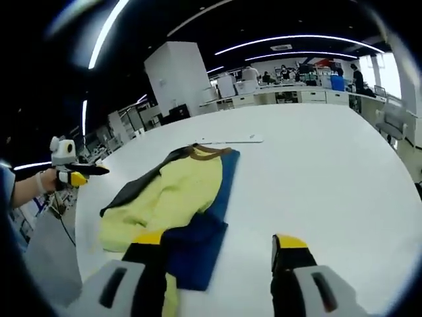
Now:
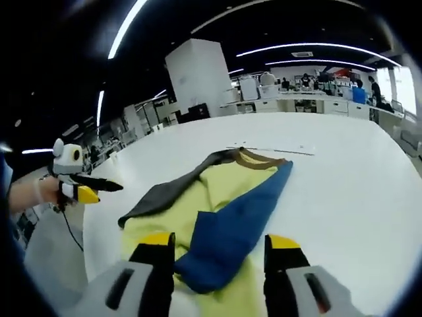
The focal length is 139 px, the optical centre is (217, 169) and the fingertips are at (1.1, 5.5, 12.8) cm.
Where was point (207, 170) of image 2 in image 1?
[166, 165]
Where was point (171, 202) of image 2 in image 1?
[136, 193]
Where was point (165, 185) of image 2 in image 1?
[135, 181]
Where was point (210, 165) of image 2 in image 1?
[169, 161]
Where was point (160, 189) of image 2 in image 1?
[130, 184]
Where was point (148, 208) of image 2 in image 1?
[120, 199]
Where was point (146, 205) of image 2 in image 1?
[119, 198]
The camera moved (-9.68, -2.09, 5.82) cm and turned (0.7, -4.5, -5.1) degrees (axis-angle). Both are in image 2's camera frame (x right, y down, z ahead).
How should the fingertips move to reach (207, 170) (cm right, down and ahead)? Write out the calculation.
In image 1: (166, 165)
Lens distortion: too large to triangulate
Depth by eye ≈ 35.8 cm
Right of the camera = (x - centre x) × depth / focal length = (207 - 217) × 35.8 / 139 = -2.6 cm
Down from the camera = (y - centre y) × depth / focal length = (170 - 169) × 35.8 / 139 = 0.3 cm
Offset = (right, down, depth) - fingertips = (-2.6, 0.3, 35.8) - (1.1, 5.5, 12.8) = (-3.7, -5.2, 23.0) cm
If I closed now, would that point be between the fingertips? no
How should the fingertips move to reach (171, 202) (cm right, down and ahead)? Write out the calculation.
In image 1: (136, 193)
Lens distortion: too large to triangulate
Depth by eye ≈ 28.3 cm
Right of the camera ≈ -10.1 cm
Down from the camera ≈ 7.2 cm
Offset = (right, down, depth) - fingertips = (-10.1, 7.2, 28.3) - (1.1, 5.5, 12.8) = (-11.2, 1.7, 15.5) cm
If I closed now, would that point be between the fingertips? no
